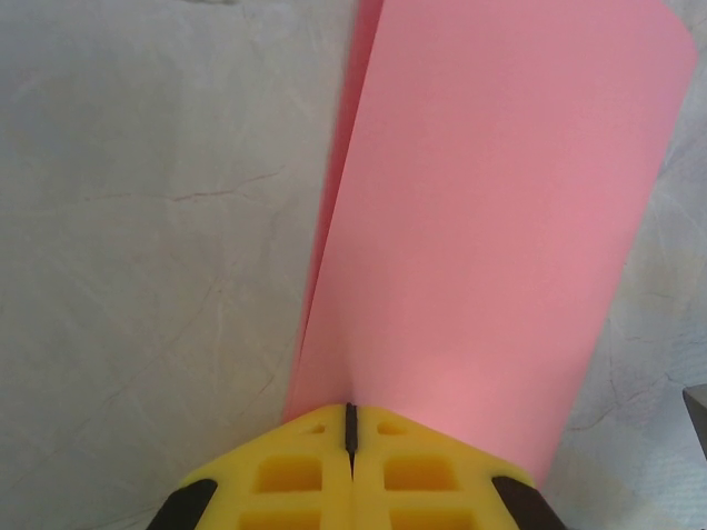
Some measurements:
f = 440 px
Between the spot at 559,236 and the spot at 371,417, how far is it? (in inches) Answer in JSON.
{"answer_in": 2.8}
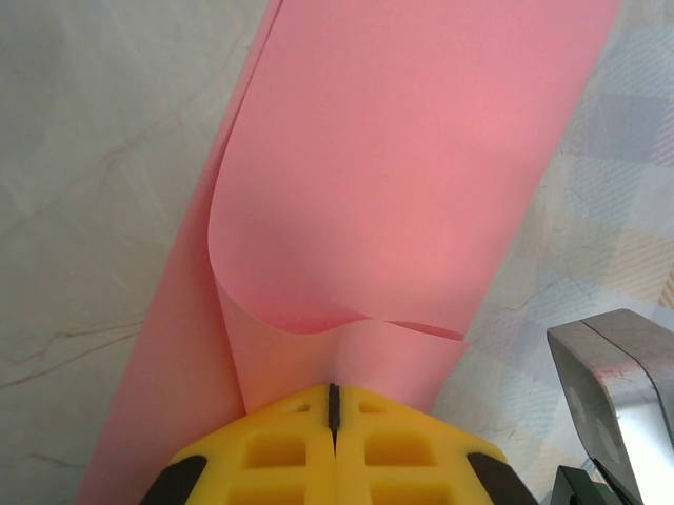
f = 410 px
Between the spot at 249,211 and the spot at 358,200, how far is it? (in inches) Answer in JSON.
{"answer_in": 1.0}
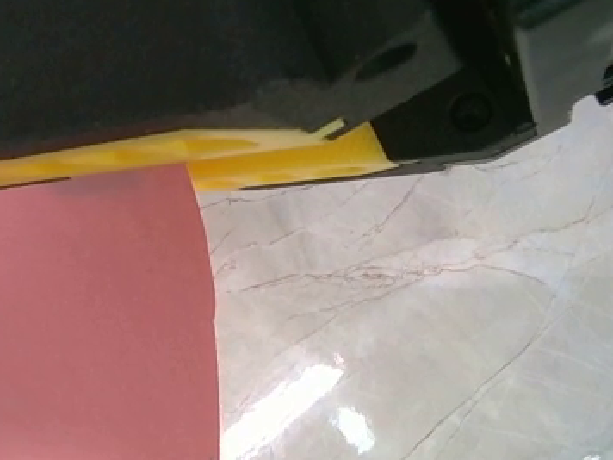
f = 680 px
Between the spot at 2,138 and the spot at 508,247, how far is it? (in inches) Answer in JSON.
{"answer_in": 7.5}
